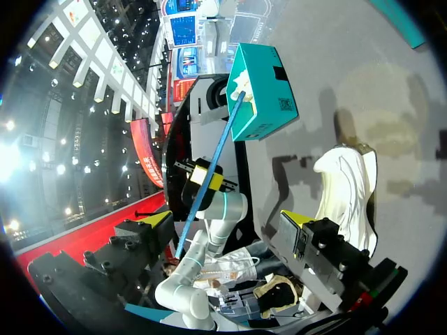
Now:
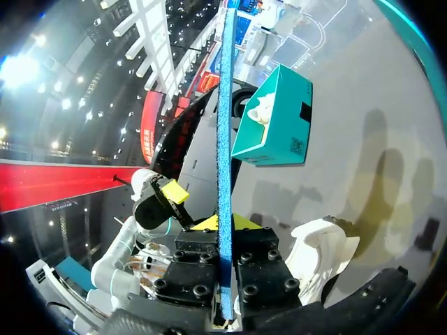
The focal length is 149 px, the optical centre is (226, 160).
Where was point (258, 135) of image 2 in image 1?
[248, 110]
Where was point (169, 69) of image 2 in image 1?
[140, 94]
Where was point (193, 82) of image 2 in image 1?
[168, 95]
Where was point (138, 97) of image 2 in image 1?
[124, 132]
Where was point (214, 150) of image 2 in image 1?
[216, 145]
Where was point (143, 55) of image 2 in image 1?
[110, 92]
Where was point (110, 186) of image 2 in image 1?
hidden
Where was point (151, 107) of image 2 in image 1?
[139, 135]
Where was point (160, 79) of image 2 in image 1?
[136, 106]
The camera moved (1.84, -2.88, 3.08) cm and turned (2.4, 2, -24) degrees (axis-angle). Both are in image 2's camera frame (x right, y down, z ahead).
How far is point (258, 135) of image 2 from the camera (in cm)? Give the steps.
Same point in image 1: (248, 110)
Lens distortion: small
With the camera's turn undone = (248, 110) rotated by (-2.4, -2, 24) degrees = (259, 129)
Parallax in y = 129 - 135 = -6 px, too small to triangulate
Depth by eye ≈ 75.0 cm
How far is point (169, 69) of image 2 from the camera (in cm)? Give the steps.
Same point in image 1: (140, 94)
Lens distortion: too large to triangulate
Depth by eye ≈ 603.1 cm
